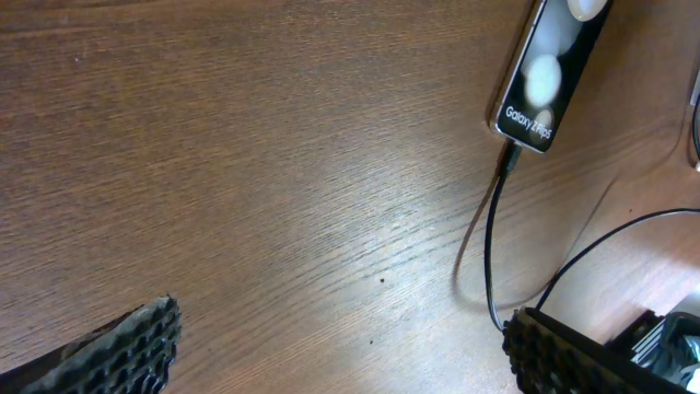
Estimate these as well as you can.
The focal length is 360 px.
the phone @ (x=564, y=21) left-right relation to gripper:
right
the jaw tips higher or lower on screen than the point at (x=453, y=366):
higher
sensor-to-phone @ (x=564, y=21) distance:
235 mm
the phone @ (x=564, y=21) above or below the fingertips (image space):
above
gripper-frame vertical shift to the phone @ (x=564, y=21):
74 mm up
